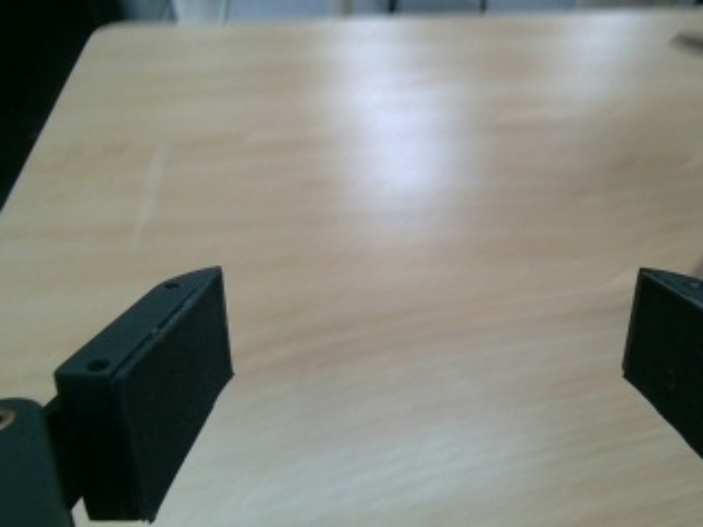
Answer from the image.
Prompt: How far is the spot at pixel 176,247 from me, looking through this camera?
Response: 0.246 m

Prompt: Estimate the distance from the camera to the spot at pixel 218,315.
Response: 0.086 m

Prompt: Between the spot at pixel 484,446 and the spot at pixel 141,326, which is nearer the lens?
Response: the spot at pixel 141,326

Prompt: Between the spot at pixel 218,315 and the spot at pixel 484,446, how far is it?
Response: 0.132 m

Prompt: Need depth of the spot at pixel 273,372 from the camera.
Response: 0.199 m

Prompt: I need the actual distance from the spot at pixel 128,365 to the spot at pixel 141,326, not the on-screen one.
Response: 0.009 m

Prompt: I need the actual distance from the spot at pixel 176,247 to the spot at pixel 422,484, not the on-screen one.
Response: 0.162 m

